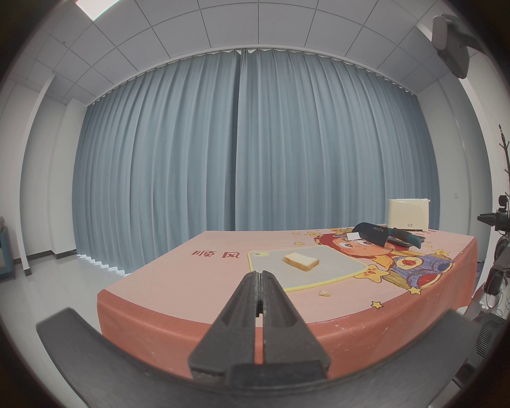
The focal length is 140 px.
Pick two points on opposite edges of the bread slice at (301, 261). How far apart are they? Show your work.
Real span ≈ 7.6 cm
Edge pixels: (283, 256), (315, 266)
Span in pixels = sqrt((315 - 283)^2 + (266 - 256)^2) = 34 px
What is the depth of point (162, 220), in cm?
123.7
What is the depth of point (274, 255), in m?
0.366
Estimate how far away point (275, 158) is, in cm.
118.3
